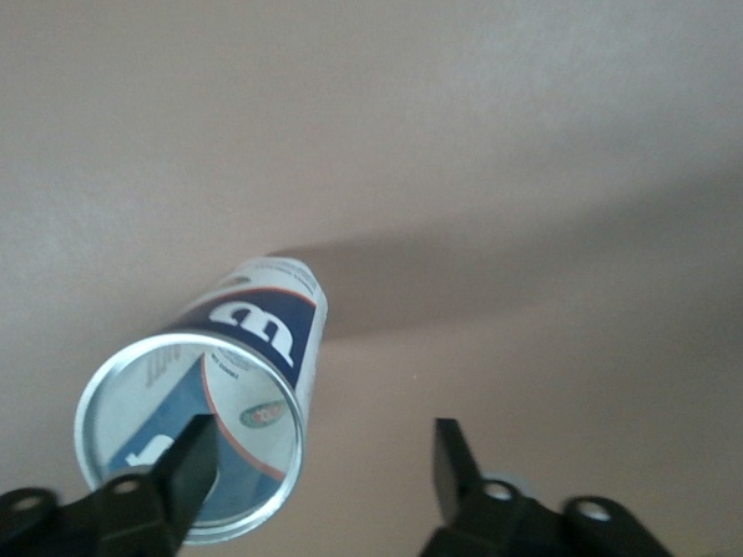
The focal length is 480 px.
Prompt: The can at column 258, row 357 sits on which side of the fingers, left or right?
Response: left

